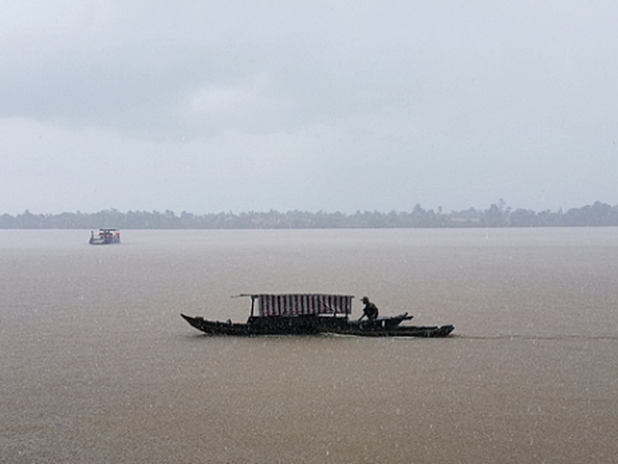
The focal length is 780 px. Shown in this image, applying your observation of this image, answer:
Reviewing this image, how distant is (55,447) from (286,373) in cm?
894

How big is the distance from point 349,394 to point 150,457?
6963mm

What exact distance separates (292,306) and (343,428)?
1274cm

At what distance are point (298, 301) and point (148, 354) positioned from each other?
6336 millimetres

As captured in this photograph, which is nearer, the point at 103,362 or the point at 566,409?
the point at 566,409

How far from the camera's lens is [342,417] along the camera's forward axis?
19615 millimetres

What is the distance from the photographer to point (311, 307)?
102 feet

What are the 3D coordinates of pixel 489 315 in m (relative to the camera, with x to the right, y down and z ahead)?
(9.20, 4.27, 39.43)

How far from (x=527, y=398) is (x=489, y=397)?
101cm

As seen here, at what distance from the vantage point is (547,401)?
2088 centimetres

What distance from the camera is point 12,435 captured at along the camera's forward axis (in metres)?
18.2

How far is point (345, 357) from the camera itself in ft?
89.8

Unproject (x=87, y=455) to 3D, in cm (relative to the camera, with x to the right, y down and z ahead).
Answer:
(-477, 482, 1682)

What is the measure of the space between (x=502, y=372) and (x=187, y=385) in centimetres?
996

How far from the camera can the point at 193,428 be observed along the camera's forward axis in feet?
61.4

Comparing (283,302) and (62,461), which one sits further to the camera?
(283,302)

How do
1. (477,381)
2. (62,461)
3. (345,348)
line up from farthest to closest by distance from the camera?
(345,348) > (477,381) > (62,461)

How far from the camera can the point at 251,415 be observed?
65.4ft

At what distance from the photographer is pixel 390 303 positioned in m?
46.3

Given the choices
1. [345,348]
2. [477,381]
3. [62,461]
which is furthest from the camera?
[345,348]

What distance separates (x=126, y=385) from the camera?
23.3 meters

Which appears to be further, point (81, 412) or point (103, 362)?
point (103, 362)

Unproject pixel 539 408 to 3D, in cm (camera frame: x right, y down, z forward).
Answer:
(601, 460, 2020)
